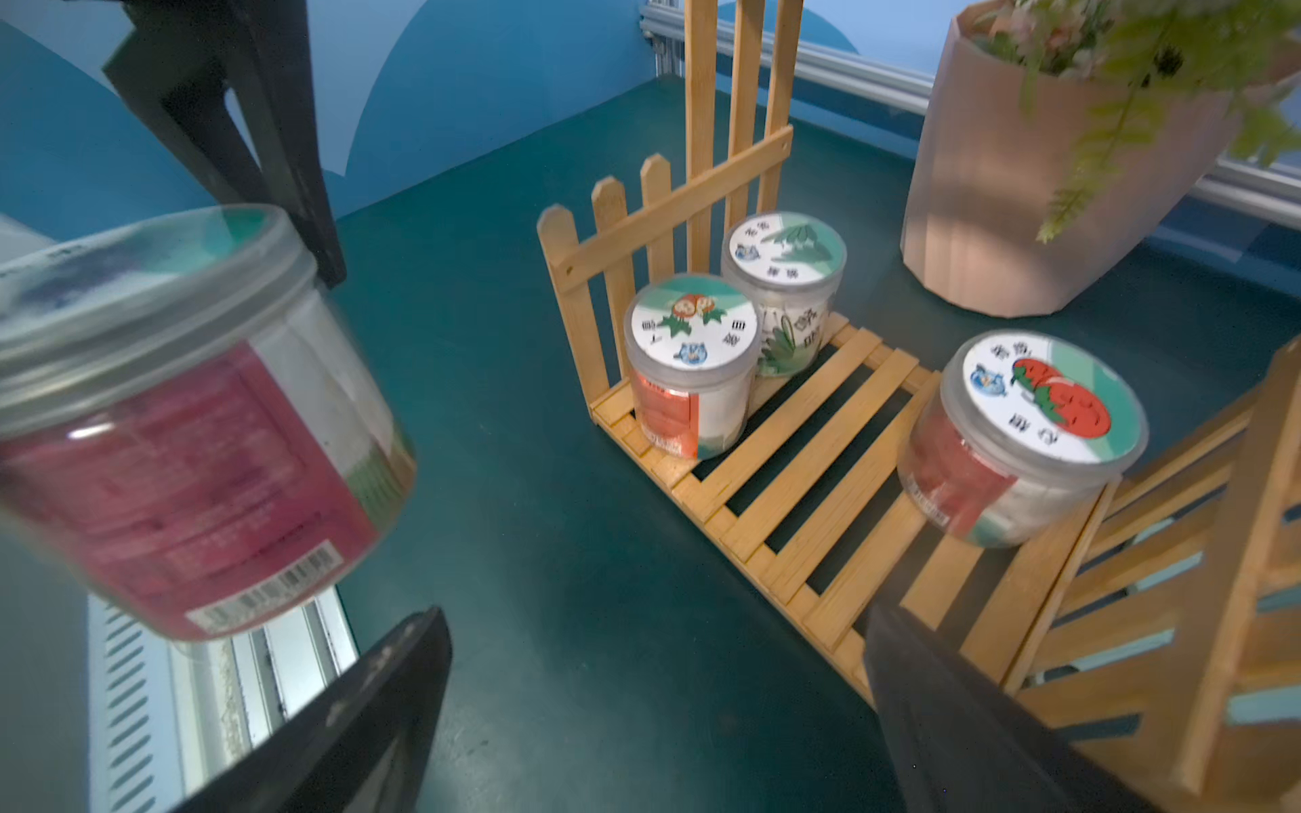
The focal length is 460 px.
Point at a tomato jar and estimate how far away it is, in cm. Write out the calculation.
Pixel: (693, 323)
Edges: (631, 367), (754, 367)
Apparent size = 754 - 631 = 123 px
Real size ~ 7.3 cm
Depth = focal length * real size / apparent size = 460 * 7.3 / 123 = 27.3 cm
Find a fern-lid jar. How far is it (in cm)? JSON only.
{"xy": [783, 252], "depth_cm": 32.0}
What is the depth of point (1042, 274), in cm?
35.3
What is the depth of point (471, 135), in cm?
65.6
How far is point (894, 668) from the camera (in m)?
0.088
